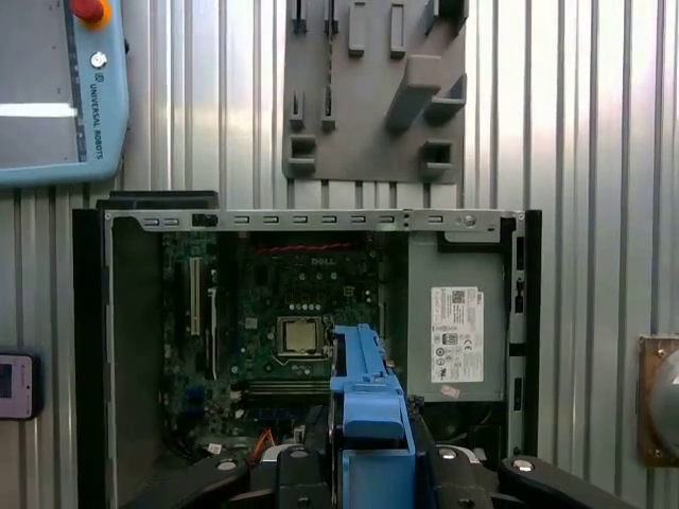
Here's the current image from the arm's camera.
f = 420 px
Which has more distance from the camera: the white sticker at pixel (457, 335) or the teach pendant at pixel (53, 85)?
The farther one is the teach pendant.

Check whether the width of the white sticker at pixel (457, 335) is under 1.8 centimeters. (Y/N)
N.

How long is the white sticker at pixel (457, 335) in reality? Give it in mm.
My estimate is 78 millimeters.

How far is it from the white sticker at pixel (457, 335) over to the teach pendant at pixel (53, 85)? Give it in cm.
It's about 48.6 centimeters.

